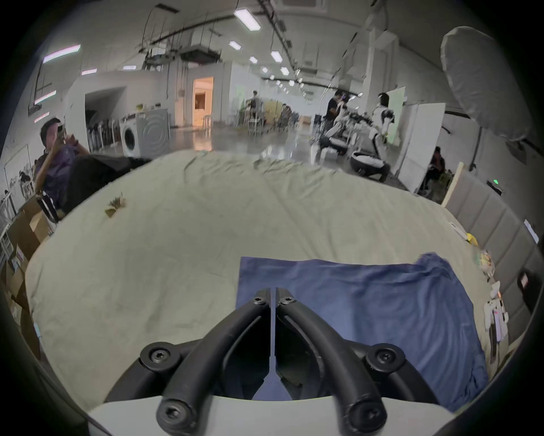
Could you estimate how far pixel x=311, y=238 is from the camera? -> Approximately 362 mm.
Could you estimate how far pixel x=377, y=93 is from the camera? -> Approximately 3474 mm.
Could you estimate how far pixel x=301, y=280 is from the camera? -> Approximately 263 mm.
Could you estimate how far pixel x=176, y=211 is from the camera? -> Approximately 383 mm.
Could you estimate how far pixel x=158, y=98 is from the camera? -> Approximately 4372 mm.
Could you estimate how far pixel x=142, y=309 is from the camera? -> Approximately 174 mm.
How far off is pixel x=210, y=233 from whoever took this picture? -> Approximately 338 mm.
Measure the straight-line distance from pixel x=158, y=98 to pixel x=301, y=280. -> Approximately 8168 mm.
